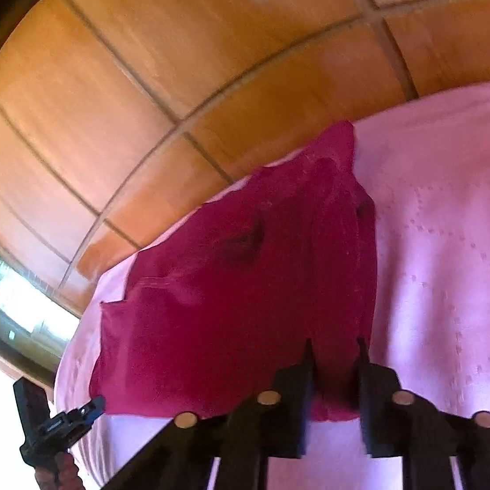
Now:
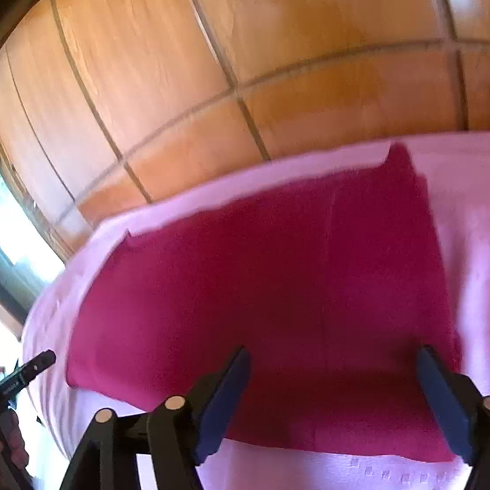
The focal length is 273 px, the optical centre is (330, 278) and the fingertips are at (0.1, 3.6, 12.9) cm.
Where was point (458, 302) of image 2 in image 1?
[391, 314]
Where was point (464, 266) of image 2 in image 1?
[399, 268]
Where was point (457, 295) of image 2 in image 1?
[390, 305]
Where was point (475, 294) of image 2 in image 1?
[411, 300]
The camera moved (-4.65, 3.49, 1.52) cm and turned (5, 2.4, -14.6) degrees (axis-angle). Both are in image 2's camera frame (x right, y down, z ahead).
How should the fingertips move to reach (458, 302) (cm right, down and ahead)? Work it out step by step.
In image 1: (391, 314)
Lens distortion: too large to triangulate
Depth by eye ~ 13.6 cm
Right of the camera ~ 6.9 cm
Down from the camera ~ 1.3 cm
From the fingertips = (right, down, depth) - fingertips = (6.9, 1.3, 13.6) - (0.1, 3.6, 12.9) = (6.8, -2.3, 0.7) cm
Between the fingers? no
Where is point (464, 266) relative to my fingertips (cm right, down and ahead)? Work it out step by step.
In image 1: (399, 268)
Lens distortion: too large to triangulate
Depth by eye ~ 15.0 cm
Right of the camera ~ 8.0 cm
Down from the camera ~ -0.7 cm
From the fingertips = (right, down, depth) - fingertips = (8.0, -0.7, 15.0) - (0.1, 3.6, 12.9) = (7.9, -4.3, 2.1) cm
Between the fingers? no
